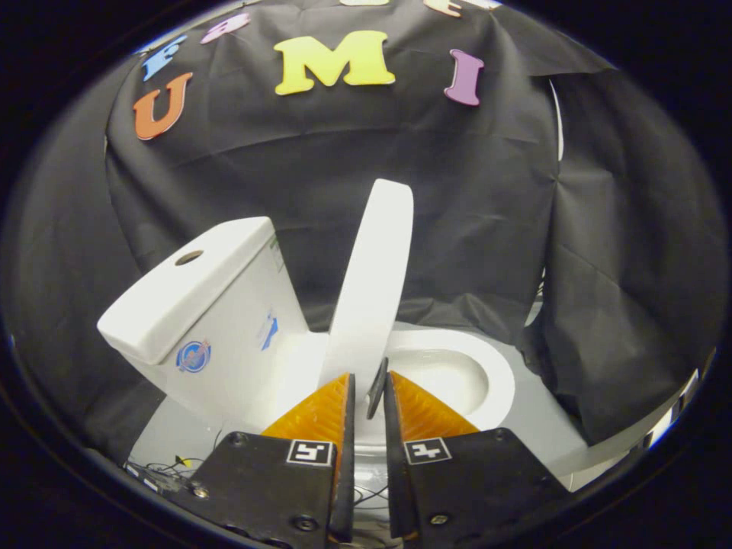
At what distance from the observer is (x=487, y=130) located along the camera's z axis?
0.656 metres

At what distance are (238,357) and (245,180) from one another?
71.7 centimetres

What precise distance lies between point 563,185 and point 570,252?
27.8 centimetres

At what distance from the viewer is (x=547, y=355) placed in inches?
29.94

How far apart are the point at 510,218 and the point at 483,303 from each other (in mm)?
476

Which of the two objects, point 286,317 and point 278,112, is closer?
point 286,317

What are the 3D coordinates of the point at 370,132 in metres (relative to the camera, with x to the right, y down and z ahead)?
(0.015, -0.544, 0.688)

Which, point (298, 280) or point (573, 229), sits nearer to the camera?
point (573, 229)

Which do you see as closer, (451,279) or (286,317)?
(286,317)

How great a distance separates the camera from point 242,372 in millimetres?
308

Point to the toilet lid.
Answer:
(374,281)

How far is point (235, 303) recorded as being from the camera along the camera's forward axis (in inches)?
12.56

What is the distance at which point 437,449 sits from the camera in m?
0.061

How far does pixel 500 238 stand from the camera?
2.895 ft

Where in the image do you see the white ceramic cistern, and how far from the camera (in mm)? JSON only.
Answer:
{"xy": [210, 312], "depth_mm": 261}

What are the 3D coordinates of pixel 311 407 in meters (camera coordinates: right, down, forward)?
(-0.027, 0.074, 0.101)

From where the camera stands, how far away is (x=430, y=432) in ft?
0.253

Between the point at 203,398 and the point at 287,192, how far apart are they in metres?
0.774

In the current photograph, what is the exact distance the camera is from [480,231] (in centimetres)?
90.2
